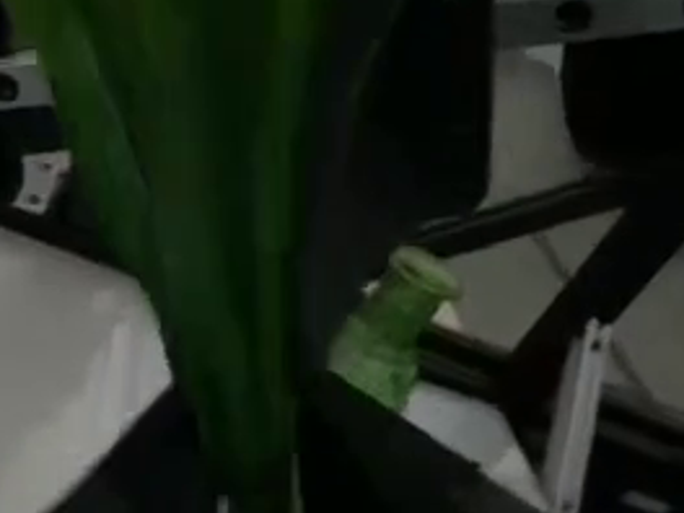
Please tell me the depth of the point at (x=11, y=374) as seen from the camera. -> The camera is 44.4 cm from the point at (x=11, y=374).
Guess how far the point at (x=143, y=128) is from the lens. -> Roughly 8.5 cm from the viewpoint.
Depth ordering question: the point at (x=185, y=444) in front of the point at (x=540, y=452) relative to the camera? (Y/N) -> Y
